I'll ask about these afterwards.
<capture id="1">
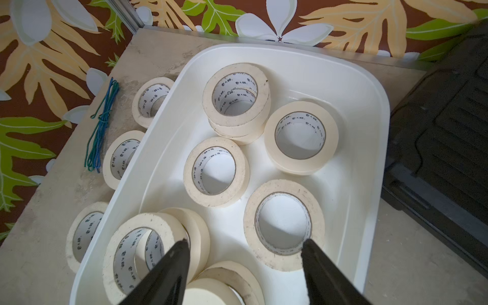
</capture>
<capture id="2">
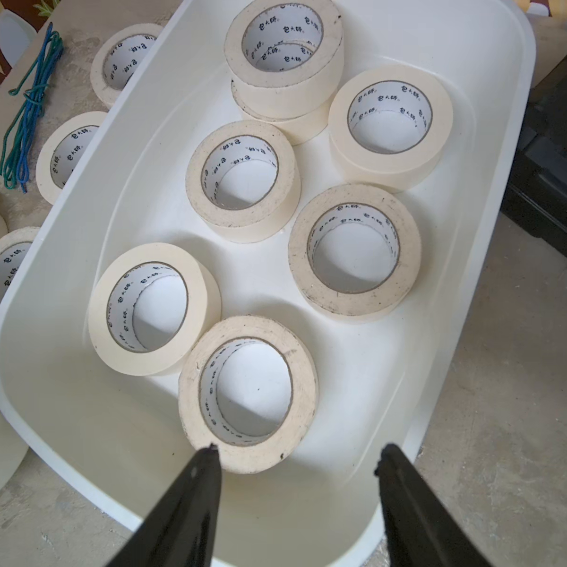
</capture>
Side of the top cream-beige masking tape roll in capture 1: left.
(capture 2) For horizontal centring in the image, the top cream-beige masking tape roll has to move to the left.
